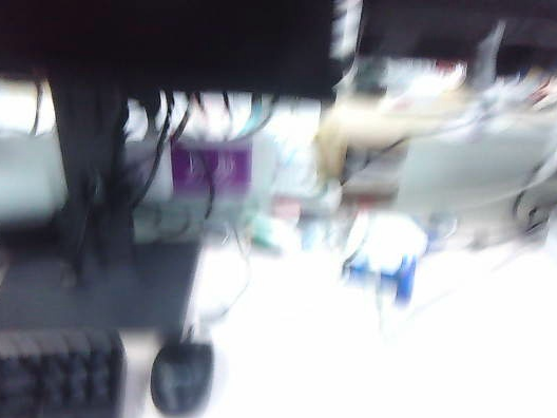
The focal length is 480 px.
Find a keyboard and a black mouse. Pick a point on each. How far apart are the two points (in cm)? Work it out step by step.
Keyboard: at (32, 401), depth ~ 42.1 cm
Black mouse: at (185, 364), depth ~ 47.5 cm
Offset across the image ~ 12.3 cm
Depth offset = 47.5 - 42.1 = 5.4 cm
Total distance = sqrt(offset across the image**2 + depth offset**2) = sqrt(12.3**2 + 5.4**2) = 13.4 cm
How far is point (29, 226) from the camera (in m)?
0.642
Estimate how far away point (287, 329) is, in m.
0.577
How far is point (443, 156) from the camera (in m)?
0.732
